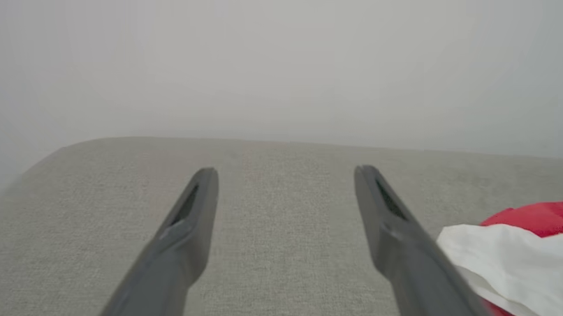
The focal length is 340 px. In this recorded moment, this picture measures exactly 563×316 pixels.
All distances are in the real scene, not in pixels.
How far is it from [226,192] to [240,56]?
25.3cm

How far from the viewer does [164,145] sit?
44.1 cm

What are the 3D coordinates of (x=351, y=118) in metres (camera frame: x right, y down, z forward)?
(0.119, -0.067, 0.577)

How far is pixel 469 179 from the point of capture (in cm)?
37.9

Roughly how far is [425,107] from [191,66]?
392 millimetres

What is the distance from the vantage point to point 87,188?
14.55 inches

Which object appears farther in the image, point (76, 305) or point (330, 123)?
point (330, 123)

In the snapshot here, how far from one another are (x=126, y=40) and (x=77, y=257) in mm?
350

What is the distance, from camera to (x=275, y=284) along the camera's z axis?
271 mm

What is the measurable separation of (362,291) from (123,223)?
0.219 m

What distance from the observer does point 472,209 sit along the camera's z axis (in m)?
0.338

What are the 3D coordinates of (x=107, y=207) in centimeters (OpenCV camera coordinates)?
(-17.1, 4.9, 34.4)

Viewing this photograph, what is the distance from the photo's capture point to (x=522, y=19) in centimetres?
48.5

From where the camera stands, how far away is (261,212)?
33.3 cm

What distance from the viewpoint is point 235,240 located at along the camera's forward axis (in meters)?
0.306

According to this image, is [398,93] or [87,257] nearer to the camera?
[87,257]

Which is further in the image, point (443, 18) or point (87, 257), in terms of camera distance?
point (443, 18)

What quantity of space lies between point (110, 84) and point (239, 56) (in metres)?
0.222

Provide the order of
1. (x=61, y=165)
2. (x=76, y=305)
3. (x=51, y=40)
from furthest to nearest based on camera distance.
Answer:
(x=51, y=40), (x=61, y=165), (x=76, y=305)

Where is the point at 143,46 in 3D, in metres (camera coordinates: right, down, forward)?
(-0.214, -0.173, 0.516)

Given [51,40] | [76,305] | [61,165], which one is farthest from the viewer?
[51,40]

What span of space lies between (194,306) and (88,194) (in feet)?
0.611

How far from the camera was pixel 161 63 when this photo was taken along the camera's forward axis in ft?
1.737
